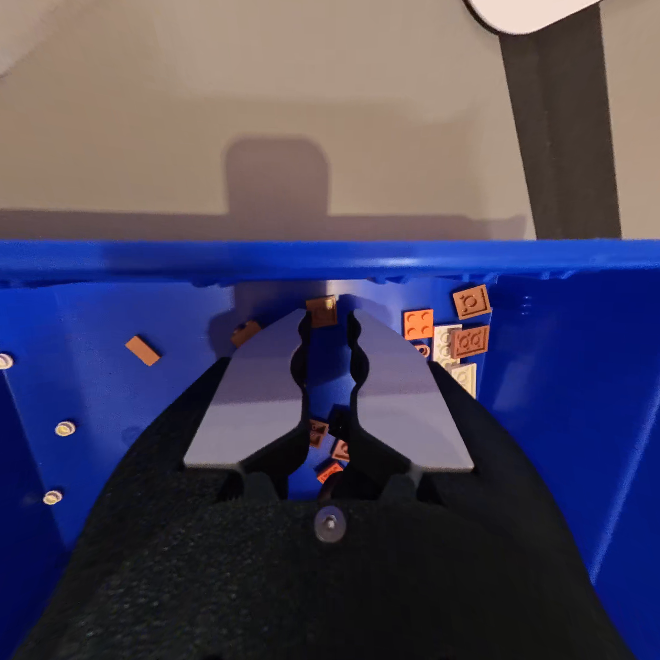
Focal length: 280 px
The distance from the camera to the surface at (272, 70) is 0.120 m.
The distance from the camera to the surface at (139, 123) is 0.121 m.
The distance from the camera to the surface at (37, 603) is 0.155 m.
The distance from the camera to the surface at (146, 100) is 0.119 m.
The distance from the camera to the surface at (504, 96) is 0.131 m.
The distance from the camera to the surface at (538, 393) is 0.135 m.
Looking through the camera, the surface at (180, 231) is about 0.134 m away.
